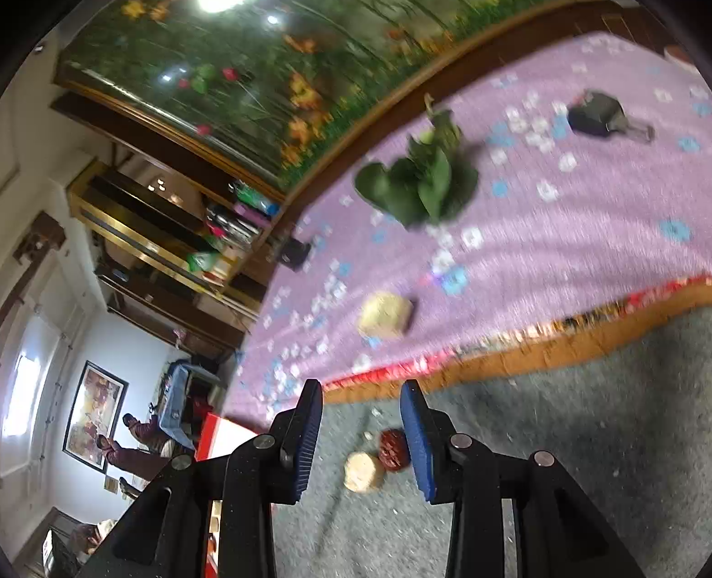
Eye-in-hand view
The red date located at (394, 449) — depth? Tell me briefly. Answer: Looks like 15.5 cm.
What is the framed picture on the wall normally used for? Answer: Decorating a room
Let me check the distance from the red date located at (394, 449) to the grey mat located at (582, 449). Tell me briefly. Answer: Straight line: 11.3 cm.
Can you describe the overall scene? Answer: A black two-fingered gripper points at a grey surface beside a purple floral cloth, in a room that appears tilted. A wrinkled red item and a pale piece lie near the gripper, and green leaves, another pale block and dark objects rest on the cloth. Behind are wooden furniture, a large panel with a floral scene and a framed picture on a white wall.
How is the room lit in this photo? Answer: Bright indoor light, with glare and reflections
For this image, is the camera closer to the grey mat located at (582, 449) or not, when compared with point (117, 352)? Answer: yes
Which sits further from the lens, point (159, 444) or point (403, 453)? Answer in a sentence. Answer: Point (159, 444) sits farther back.
